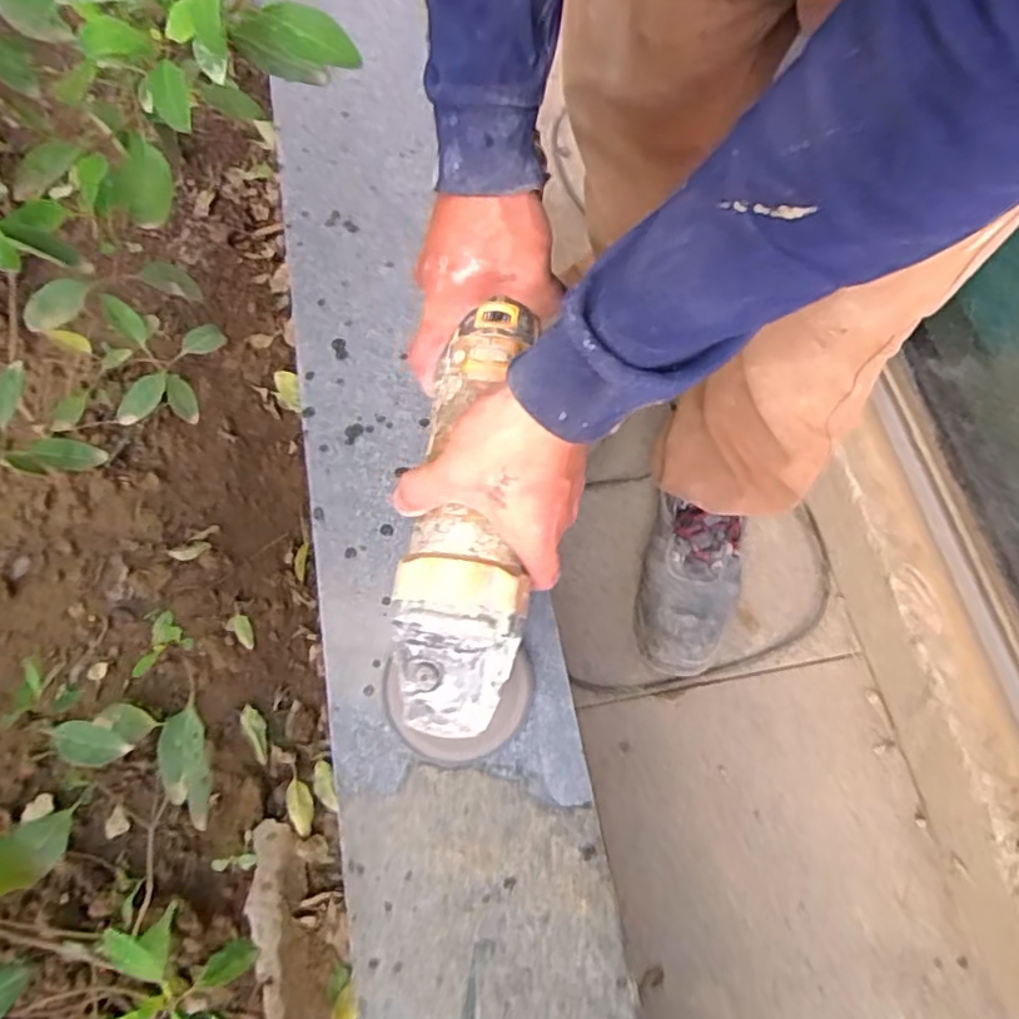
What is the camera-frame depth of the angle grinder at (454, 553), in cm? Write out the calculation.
Opposite edges: (471, 312), (459, 763)
Physical size across the view ≈ 25.7 cm
Size in the image = √((471 - 459)² + (763 - 312)²) = 451 px
Focal length ≈ 730 px
Distance = focal length × physical size / size in the image = 730 × 25.7 / 451 = 41.6 cm
